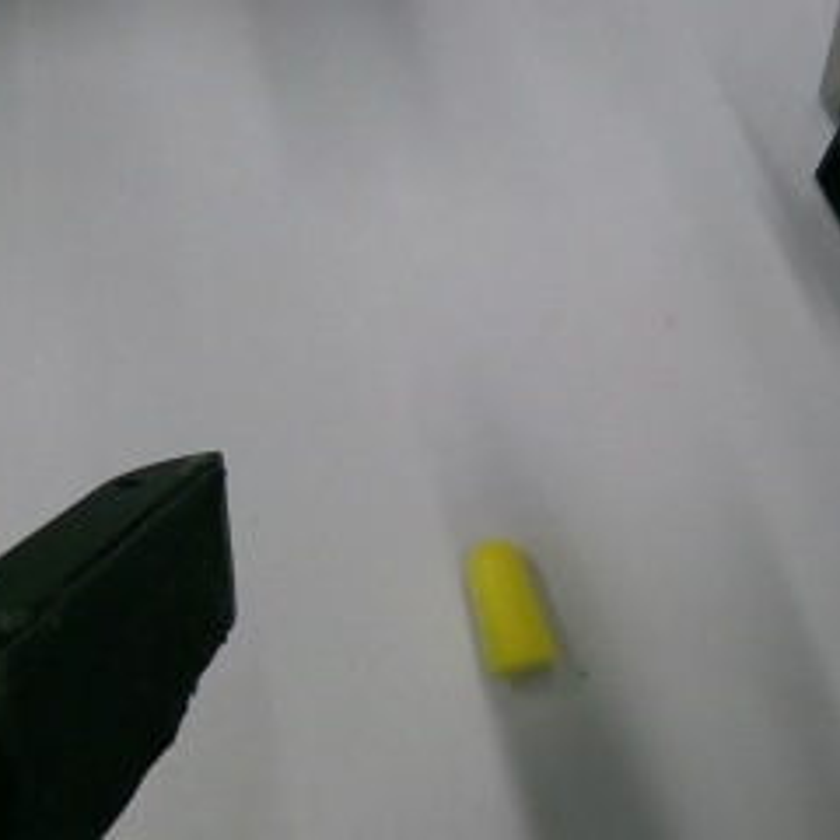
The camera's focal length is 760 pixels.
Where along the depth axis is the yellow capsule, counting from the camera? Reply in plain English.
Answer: I'd estimate 5.3 in.
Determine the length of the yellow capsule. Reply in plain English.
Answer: Maybe 1.0 in.
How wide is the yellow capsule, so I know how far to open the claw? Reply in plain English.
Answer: 0.4 in or so.
